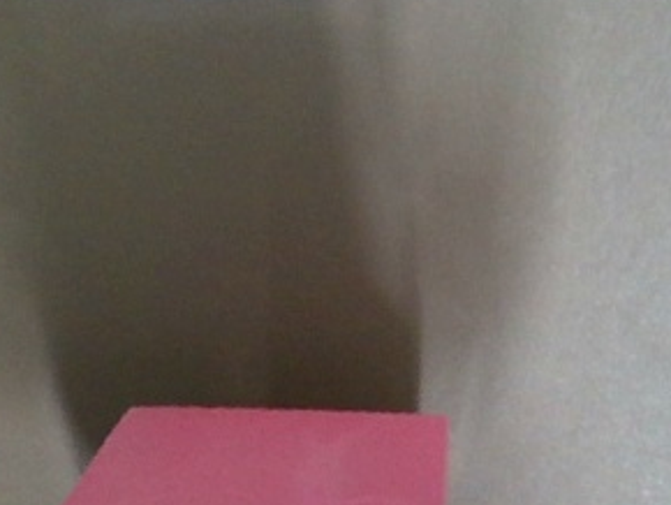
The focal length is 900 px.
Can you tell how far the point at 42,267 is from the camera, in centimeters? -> ~18.6 centimeters
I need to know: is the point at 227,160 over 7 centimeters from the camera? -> yes
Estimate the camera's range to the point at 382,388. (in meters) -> ~0.181 meters
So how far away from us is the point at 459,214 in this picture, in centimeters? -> ~16.8 centimeters
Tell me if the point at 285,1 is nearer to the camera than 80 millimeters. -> no
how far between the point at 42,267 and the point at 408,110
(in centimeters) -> ~8.2 centimeters
